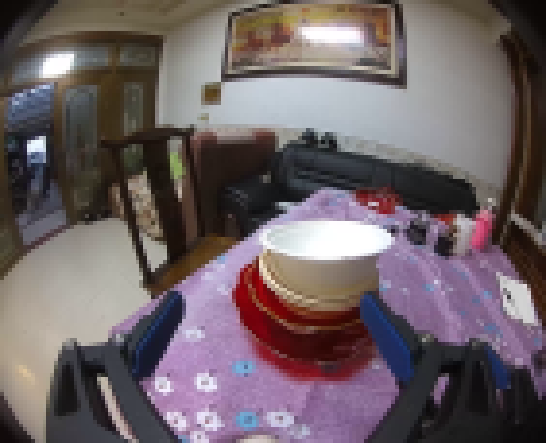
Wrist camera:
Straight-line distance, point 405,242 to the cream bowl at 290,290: 454 millimeters.
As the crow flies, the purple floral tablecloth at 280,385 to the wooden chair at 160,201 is 703 millimeters.
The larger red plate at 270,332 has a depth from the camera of 214 millimeters.
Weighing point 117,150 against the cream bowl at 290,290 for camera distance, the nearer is the cream bowl at 290,290.
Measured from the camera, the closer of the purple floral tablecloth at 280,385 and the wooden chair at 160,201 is the purple floral tablecloth.
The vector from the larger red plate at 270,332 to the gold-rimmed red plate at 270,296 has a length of 42 millimeters.
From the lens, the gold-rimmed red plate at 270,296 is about 223 millimeters away.
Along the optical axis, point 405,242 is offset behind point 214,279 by 174 millimeters.
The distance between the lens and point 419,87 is 1138 millimeters.
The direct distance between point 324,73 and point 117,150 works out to 1823 millimeters.
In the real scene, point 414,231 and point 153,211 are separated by 1842 millimeters, point to point.
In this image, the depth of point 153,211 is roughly 1628 millimeters.
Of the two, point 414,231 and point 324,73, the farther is point 324,73.
